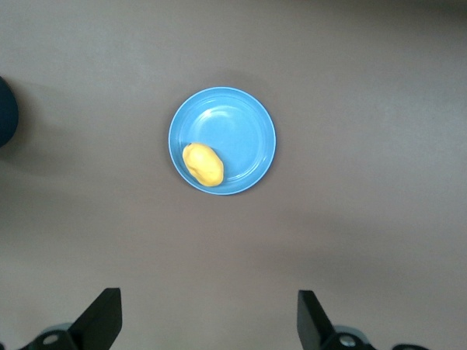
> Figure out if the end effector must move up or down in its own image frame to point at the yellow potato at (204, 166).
I'd say up.
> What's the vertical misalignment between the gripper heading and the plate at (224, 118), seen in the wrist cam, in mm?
Looks like 143 mm up.
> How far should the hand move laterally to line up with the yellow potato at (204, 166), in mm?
My estimate is 34 mm to the left.
